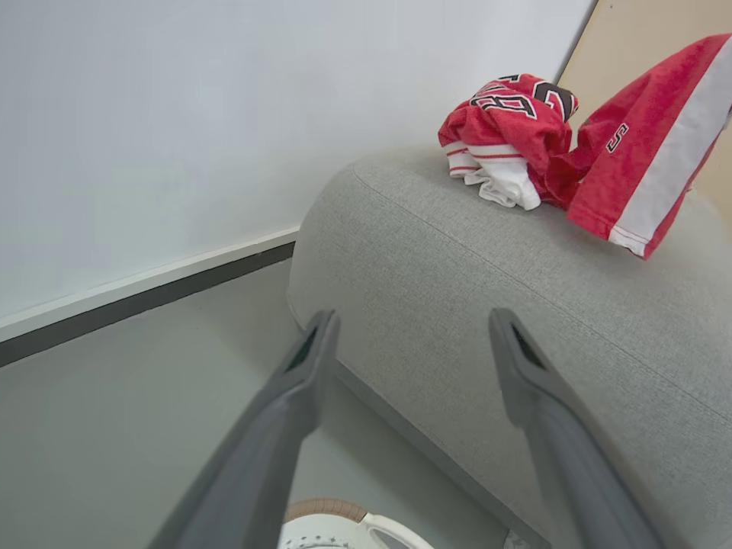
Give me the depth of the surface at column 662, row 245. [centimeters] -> Approx. 39.8 centimeters.
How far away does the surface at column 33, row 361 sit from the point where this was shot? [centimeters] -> Approx. 49.8 centimeters.
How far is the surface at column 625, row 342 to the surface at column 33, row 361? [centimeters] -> Approx. 68.3 centimeters.
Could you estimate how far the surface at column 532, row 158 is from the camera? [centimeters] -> Approx. 36.4 centimeters.
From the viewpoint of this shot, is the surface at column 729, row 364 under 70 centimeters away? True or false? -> True.
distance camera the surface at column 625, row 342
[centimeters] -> Approx. 29.3 centimeters.
